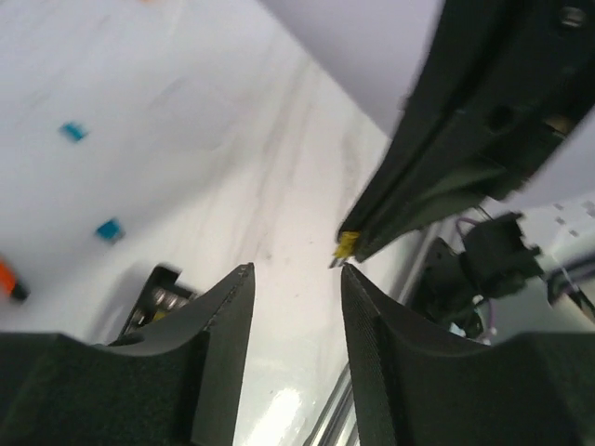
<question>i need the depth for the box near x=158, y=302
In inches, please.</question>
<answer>Around 10.9 inches.</answer>
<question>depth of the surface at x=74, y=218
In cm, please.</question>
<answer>Looks like 29.9 centimeters.</answer>
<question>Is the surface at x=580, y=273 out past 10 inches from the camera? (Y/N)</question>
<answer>Y</answer>
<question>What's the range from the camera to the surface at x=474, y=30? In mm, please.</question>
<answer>It's roughly 124 millimeters from the lens.</answer>
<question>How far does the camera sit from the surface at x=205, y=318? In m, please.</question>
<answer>0.090 meters from the camera.</answer>
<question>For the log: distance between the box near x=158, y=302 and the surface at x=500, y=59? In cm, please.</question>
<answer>Straight line: 26.1 centimeters.</answer>
